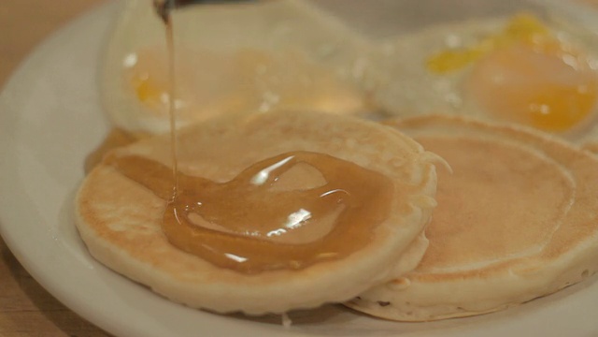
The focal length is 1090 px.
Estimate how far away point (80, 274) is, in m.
0.339
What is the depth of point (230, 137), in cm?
39.2
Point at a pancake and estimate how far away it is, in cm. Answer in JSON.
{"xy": [230, 159], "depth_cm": 37.5}
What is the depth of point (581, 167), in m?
0.382
